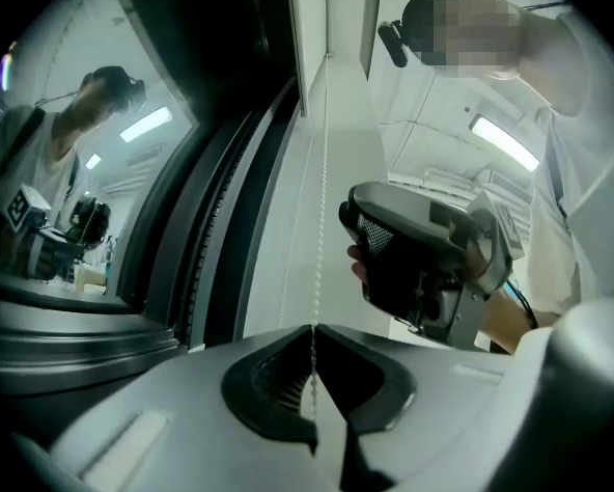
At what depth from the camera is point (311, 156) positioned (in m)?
0.318

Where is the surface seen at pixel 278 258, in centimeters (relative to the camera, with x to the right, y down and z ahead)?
(-4.6, 2.1, 24.9)

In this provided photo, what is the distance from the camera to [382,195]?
10.9cm

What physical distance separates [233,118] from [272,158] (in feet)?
0.384

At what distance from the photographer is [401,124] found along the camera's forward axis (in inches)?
47.51

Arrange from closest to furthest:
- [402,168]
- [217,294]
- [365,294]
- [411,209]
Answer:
1. [411,209]
2. [365,294]
3. [217,294]
4. [402,168]

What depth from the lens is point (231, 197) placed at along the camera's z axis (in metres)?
0.206

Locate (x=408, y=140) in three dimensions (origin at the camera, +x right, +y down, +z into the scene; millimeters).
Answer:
(1105, -1181, 1358)

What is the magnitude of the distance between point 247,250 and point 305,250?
0.090m

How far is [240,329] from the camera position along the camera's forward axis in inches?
7.53

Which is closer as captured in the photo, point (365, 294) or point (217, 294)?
point (365, 294)

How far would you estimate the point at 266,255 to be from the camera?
0.821ft

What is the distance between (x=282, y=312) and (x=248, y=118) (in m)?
0.350

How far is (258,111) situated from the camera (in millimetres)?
250

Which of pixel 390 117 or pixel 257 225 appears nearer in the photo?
pixel 257 225

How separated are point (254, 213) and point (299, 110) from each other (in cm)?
35.7

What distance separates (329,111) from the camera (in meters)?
0.370

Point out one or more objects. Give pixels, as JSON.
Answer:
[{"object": "beads", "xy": [313, 324]}, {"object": "bead chain", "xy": [321, 225]}]
